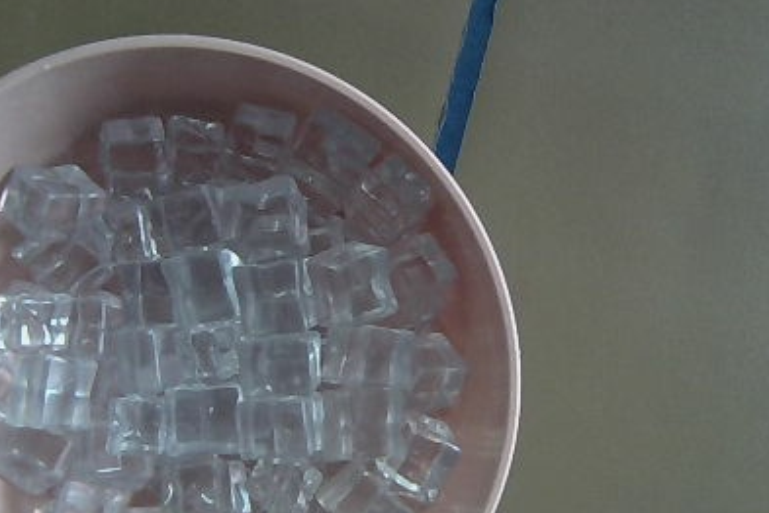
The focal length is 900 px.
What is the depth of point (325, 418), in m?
0.309
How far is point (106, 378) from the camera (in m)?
0.305
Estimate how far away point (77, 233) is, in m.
0.304
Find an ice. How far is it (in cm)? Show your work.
Location: (351, 282)
Edge pixels: (344, 245), (356, 321)
Size in the image = √((356 - 344)² + (321 - 245)²) = 77 px
Actual size ≈ 2.6 cm
Depth = focal length × actual size / size in the image = 900 × 2.6 / 77 = 30.4 cm
